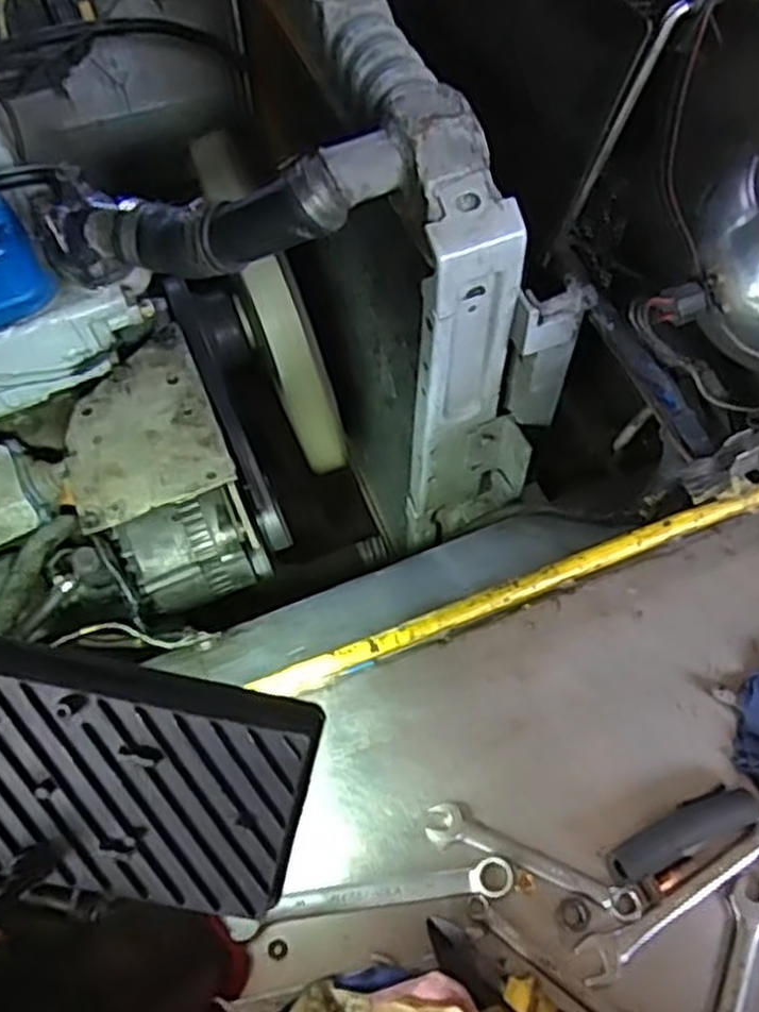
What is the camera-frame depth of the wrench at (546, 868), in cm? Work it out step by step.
Edge pixels: (425, 814), (645, 905)
True size parallel to the image plane ≈ 13.8 cm
Size in the image = sqrt((645 - 425)^2 + (905 - 814)^2) = 238 px
Focal length ≈ 840 px
Distance = focal length * true size / size in the image = 840 * 13.8 / 238 = 48.7 cm
